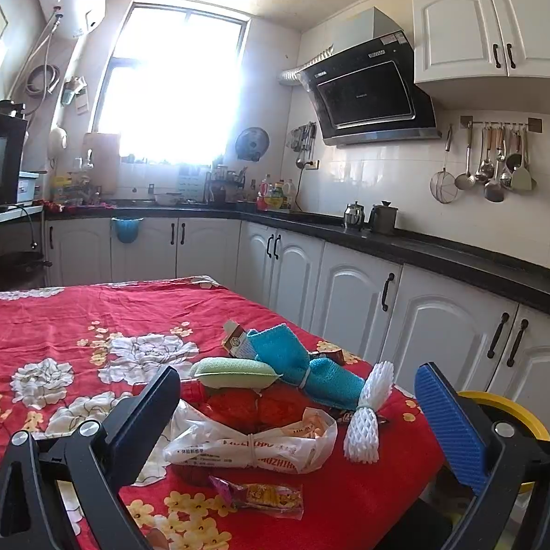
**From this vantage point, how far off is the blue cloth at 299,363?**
I'd estimate 33.5 centimeters.

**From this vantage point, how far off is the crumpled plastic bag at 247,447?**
I'd estimate 23.4 centimeters.

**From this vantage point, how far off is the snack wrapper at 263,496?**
I'd estimate 20.1 centimeters.

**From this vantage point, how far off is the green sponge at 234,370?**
I'd estimate 27.8 centimeters.

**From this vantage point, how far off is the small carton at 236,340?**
I'd estimate 35.8 centimeters.

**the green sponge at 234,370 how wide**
Looks like 3.1 centimeters.

